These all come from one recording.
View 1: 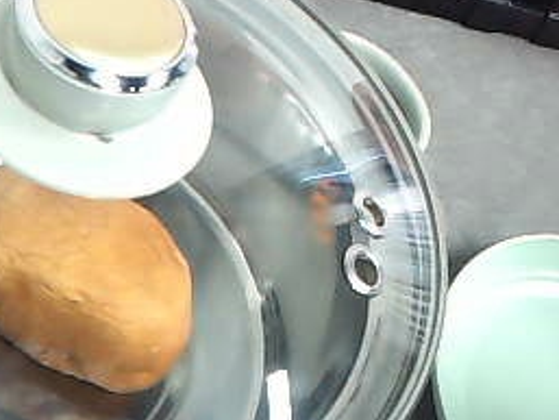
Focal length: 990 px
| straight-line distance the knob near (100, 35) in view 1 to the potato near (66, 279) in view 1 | 98 millimeters. |
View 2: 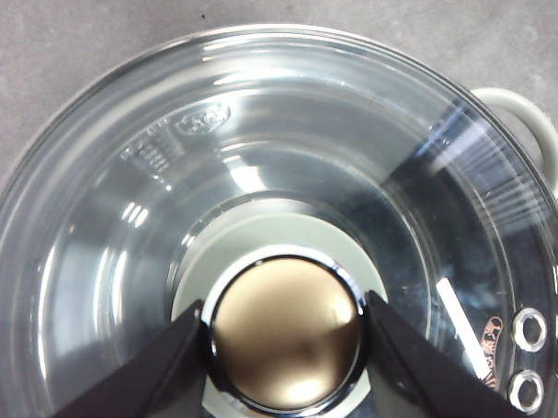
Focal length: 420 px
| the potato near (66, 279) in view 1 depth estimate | 310 millimeters. |
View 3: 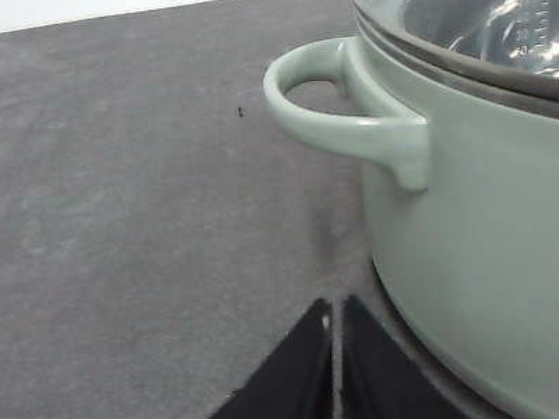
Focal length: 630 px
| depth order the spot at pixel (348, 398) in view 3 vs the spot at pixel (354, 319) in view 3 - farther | The spot at pixel (354, 319) in view 3. |
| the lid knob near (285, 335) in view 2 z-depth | 109 millimeters. |
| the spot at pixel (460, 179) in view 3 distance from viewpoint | 174 millimeters. |
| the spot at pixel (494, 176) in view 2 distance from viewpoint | 187 millimeters. |
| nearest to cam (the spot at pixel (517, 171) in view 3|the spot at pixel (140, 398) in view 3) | The spot at pixel (517, 171) in view 3. |
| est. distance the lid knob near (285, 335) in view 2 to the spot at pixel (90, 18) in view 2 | 321 millimeters. |
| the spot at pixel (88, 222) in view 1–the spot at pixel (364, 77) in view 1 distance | 114 millimeters. |
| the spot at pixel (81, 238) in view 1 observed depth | 314 millimeters. |
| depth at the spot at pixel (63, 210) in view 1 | 314 millimeters. |
